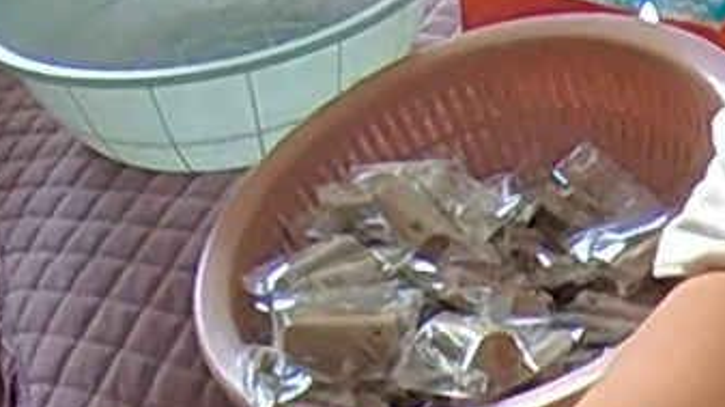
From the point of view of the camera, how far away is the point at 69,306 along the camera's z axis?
2.412 ft

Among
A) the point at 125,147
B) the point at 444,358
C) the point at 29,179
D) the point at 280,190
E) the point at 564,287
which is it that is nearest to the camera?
the point at 444,358

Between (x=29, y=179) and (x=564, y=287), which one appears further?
(x=29, y=179)

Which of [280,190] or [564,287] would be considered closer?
[564,287]

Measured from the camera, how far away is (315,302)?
55.5 centimetres

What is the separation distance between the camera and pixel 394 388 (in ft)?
1.759

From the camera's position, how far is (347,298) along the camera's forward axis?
1.835 feet

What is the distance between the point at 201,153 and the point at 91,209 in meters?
0.091

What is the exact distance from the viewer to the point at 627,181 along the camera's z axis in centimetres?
65.5

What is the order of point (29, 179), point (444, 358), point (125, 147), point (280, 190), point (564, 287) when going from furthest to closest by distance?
point (29, 179) > point (125, 147) > point (280, 190) > point (564, 287) > point (444, 358)

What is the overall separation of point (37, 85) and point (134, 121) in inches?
2.52

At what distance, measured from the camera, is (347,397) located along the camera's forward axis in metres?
0.527

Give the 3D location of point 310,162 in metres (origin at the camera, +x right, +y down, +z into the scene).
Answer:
(-0.029, -0.023, 0.690)

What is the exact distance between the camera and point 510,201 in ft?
2.103

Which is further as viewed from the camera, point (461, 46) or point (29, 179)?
point (29, 179)

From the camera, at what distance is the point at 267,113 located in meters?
0.727

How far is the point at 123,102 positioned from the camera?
712mm

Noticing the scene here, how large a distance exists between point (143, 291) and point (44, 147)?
20.3cm

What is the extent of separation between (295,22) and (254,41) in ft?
0.116

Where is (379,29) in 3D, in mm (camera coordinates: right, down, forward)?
(10, -104, 725)

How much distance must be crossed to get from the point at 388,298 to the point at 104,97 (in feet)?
0.804

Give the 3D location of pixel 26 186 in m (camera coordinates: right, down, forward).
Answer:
(-0.237, -0.012, 0.847)

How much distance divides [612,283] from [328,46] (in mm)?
222
